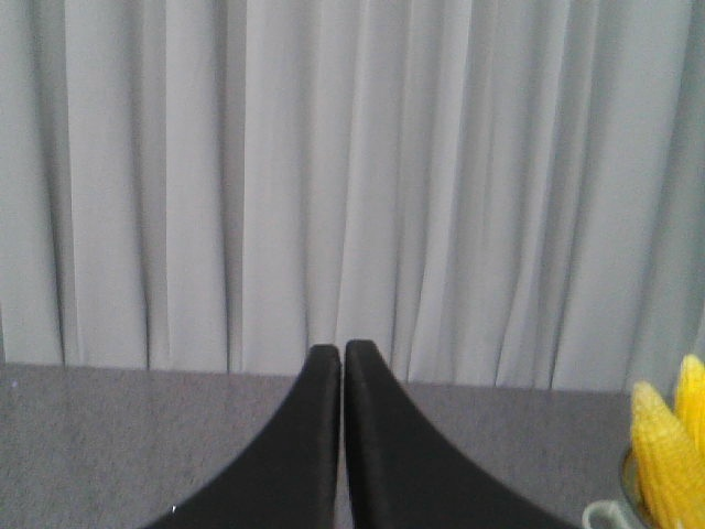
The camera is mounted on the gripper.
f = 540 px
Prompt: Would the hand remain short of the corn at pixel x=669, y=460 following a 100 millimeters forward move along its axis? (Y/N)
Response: Y.

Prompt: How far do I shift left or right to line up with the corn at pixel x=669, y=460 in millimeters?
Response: 236 millimeters right.

